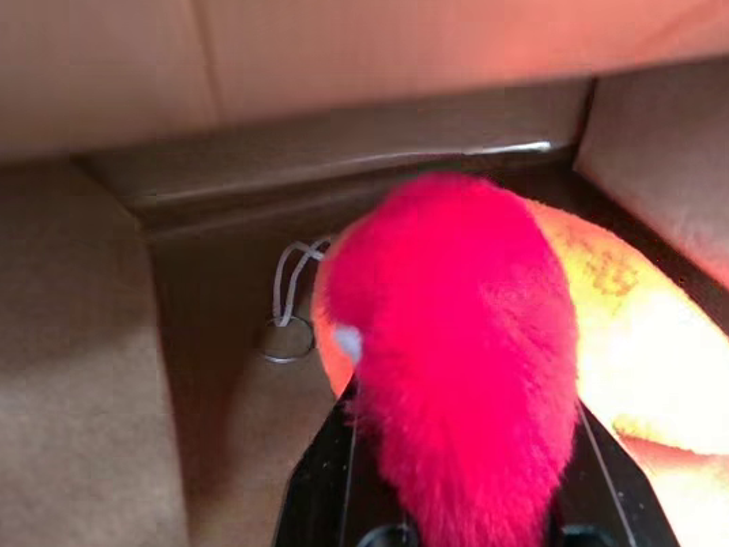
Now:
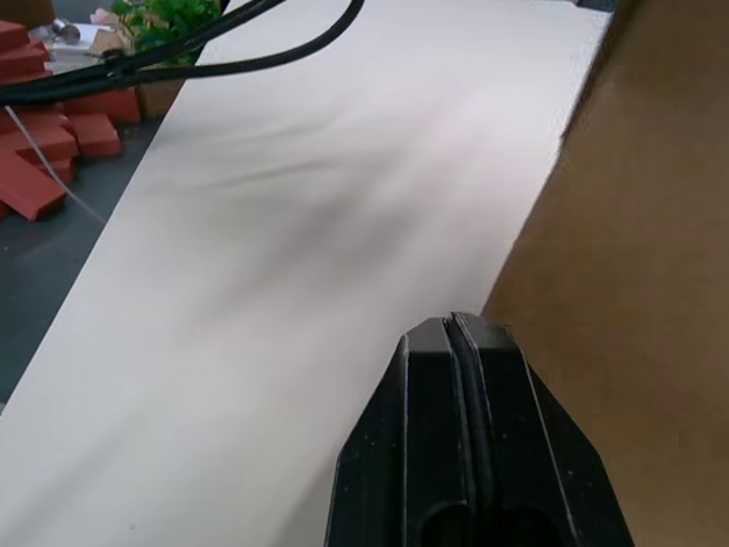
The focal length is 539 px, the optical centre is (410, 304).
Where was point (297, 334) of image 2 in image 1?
out of view
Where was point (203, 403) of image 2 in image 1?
out of view
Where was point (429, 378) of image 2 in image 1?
on the gripper
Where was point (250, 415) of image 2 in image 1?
out of view
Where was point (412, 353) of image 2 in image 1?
on the gripper
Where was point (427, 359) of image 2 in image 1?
on the gripper
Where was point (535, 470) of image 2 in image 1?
on the gripper
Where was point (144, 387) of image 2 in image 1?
out of view
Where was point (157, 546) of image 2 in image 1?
out of view
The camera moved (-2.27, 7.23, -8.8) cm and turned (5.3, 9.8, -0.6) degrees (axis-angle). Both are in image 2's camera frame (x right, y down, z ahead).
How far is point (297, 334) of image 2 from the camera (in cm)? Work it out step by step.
Same point in image 1: out of view, so can't triangulate
Depth by eye: about 17.9 cm
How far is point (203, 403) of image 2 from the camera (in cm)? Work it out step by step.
Same point in image 1: out of view, so can't triangulate
Depth by eye: about 15.4 cm
